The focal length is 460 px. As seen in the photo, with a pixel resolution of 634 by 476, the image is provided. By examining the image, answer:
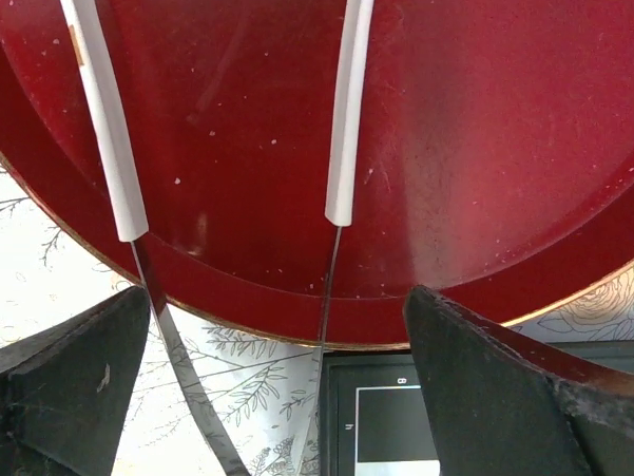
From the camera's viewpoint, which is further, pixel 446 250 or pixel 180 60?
pixel 446 250

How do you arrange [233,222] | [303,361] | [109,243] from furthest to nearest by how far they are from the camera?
[303,361] → [233,222] → [109,243]

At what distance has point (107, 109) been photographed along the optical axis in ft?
0.488

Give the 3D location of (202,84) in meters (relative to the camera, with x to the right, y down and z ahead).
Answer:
(-0.043, -0.056, 0.165)

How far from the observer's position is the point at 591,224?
18.9 cm

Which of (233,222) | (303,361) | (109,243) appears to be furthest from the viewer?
(303,361)

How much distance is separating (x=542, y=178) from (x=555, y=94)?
0.104 ft

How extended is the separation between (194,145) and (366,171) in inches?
2.62

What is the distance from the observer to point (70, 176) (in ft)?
0.531

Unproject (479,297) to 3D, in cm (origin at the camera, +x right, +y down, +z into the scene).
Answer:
(6.4, 2.3, 18.5)

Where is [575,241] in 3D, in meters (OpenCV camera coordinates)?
(0.101, 0.001, 0.187)

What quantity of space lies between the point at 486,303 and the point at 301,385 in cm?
8.6

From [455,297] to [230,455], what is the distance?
0.126 m

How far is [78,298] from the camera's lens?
184mm

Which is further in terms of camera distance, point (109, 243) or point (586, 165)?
point (586, 165)

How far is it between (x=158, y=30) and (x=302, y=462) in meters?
0.196

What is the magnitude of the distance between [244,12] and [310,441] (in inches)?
7.24

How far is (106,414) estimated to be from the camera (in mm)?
110

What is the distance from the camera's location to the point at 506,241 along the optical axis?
0.624 ft

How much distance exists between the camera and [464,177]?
0.183m

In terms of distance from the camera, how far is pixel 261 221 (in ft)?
0.588

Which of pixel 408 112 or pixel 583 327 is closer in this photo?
pixel 408 112

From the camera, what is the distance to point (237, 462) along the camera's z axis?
0.694 feet
